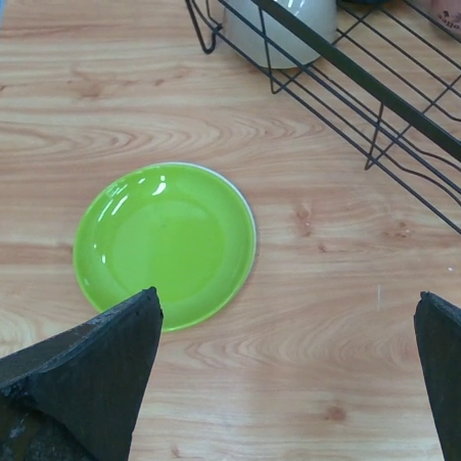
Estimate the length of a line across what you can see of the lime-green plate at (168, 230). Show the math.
Actual size ≈ 15.3 cm
Opposite edges: (82, 218), (250, 268)
Size in the image = √((250 - 82)² + (268 - 218)²) = 175 px
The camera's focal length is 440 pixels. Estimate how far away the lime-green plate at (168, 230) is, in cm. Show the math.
Depth = focal length · actual size / size in the image = 440 · 15.3 / 175 = 38.5 cm
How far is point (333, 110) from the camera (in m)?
0.442
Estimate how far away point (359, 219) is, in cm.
40.9
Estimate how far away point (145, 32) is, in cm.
46.9
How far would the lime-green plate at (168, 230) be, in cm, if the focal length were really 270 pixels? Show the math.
Depth = focal length · actual size / size in the image = 270 · 15.3 / 175 = 23.6 cm
